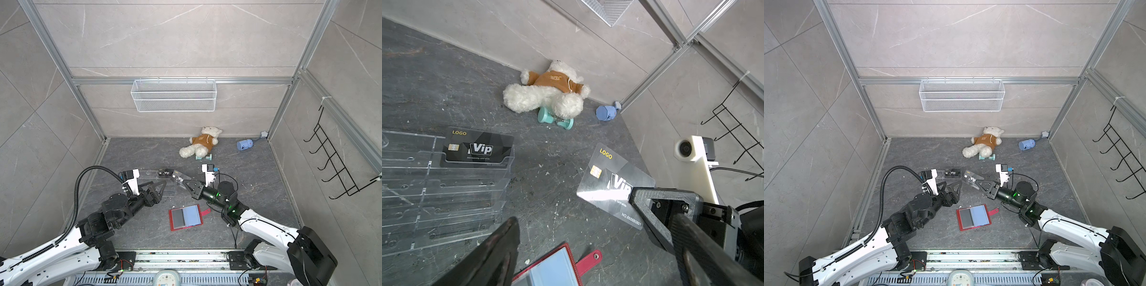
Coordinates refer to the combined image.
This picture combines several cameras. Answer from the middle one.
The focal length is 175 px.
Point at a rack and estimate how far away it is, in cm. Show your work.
Pixel: (402, 192)
Opposite edges: (431, 136), (431, 247)
Size in pixels = 247 − 136 = 111 px
True size ≈ 14.4 cm
Distance = focal length × true size / size in pixels = 175 × 14.4 / 111 = 22.7 cm
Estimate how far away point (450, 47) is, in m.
0.453
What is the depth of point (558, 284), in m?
0.302
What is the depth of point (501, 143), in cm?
28.2
